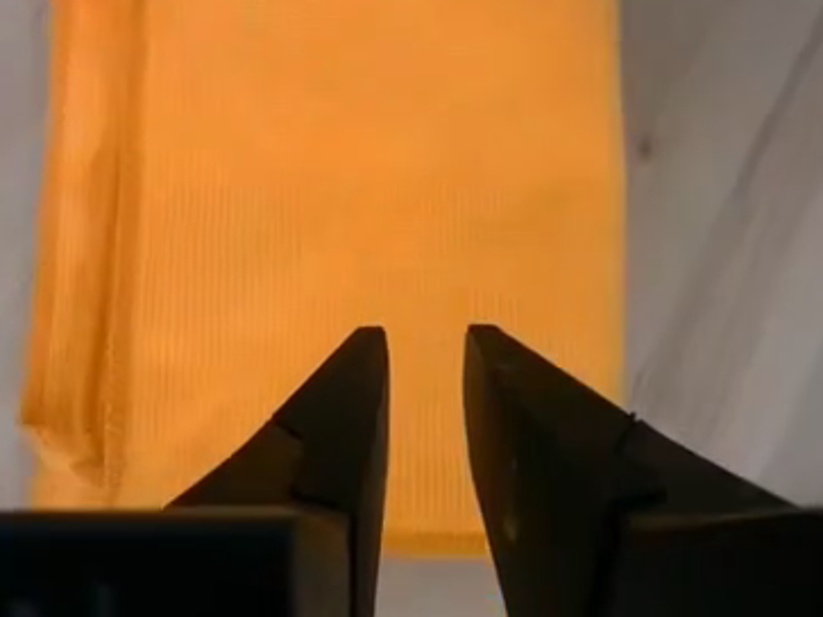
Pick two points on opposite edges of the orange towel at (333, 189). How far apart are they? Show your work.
Actual size: about 16.3 cm
Endpoints: (46, 189), (622, 189)
Size in the image = 622 - 46 = 576 px
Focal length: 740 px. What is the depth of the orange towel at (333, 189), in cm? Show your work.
Distance = focal length * actual size / size in the image = 740 * 16.3 / 576 = 20.9 cm
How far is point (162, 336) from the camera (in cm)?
19.6
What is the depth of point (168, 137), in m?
0.201
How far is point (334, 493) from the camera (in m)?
0.061
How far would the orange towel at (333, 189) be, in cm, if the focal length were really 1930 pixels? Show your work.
Distance = focal length * actual size / size in the image = 1930 * 16.3 / 576 = 54.6 cm
